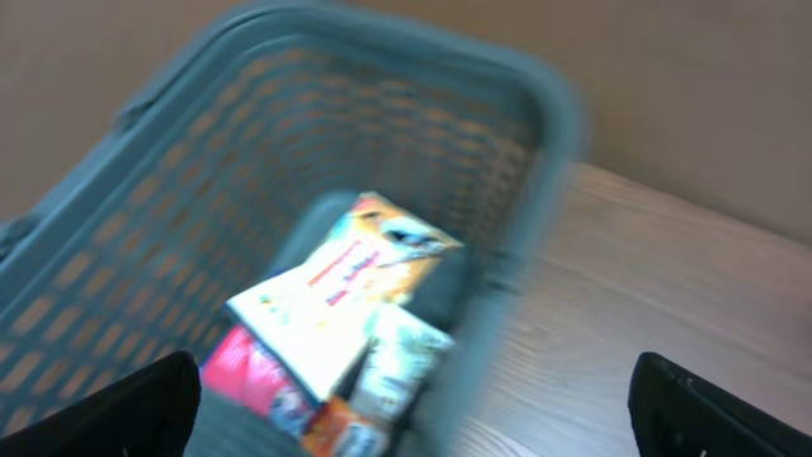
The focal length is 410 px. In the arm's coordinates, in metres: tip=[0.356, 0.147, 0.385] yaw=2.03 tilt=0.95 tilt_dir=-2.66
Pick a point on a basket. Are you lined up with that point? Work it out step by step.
Basket: at (322, 102)
Where the gripper would land if it went straight down: (416, 435)
Gap right in the picture ≈ -0.088 m
Gap up in the picture ≈ 0.286 m
Picture right, in the arm's axes = (cos(yaw), sin(yaw)) = (cos(2.03), sin(2.03)) = (-0.443, 0.896)
Picture up, in the arm's axes = (-sin(yaw), cos(yaw)) = (-0.896, -0.443)
Move = gap right * picture right + gap up * picture up = -0.088 * (-0.443, 0.896) + 0.286 * (-0.896, -0.443) = (-0.217, -0.206) m
New position = tip + move = (0.356, 0.147) + (-0.217, -0.206) = (0.139, -0.059) m
Length of the move = sqrt((-0.217)^2 + (-0.206)^2) = 0.299 m
Lined up (within 0.02 m)? 0.299 >= 0.02, so no
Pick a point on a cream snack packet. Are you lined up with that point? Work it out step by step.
Cream snack packet: at (410, 344)
Where the gripper would land if it went straight down: (416, 435)
Gap right in the picture ≈ -0.005 m
Gap up in the picture ≈ 0.083 m
Picture right, in the arm's axes = (cos(yaw), sin(yaw)) = (cos(2.03), sin(2.03)) = (-0.443, 0.896)
Picture up, in the arm's axes = (-sin(yaw), cos(yaw)) = (-0.896, -0.443)
Move = gap right * picture right + gap up * picture up = -0.005 * (-0.443, 0.896) + 0.083 * (-0.896, -0.443) = (-0.072, -0.041) m
New position = tip + move = (0.356, 0.147) + (-0.072, -0.041) = (0.284, 0.106) m
Length of the move = sqrt((-0.072)^2 + (-0.041)^2) = 0.083 m
Lined up (within 0.02 m)? 0.083 >= 0.02, so no
